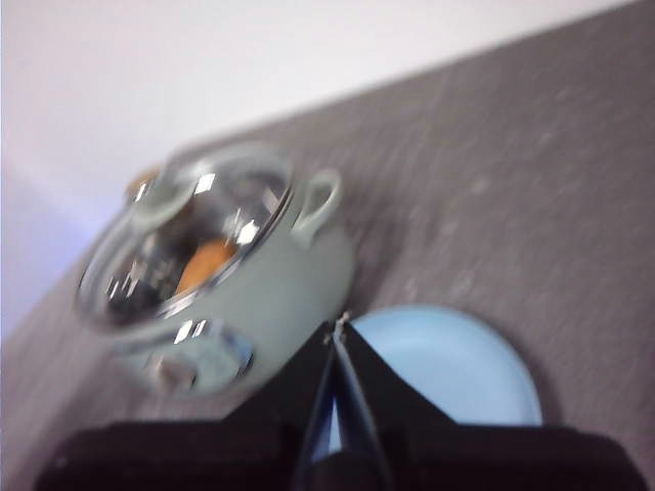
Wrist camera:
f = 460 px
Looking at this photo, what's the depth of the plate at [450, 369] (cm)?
35.1 cm.
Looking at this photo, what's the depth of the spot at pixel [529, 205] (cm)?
43.4 cm.
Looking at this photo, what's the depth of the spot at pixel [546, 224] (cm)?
40.9 cm.
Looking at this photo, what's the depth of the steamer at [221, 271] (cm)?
34.4 cm.
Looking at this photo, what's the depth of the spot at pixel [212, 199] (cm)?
49.4 cm.
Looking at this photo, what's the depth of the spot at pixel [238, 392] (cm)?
40.1 cm.
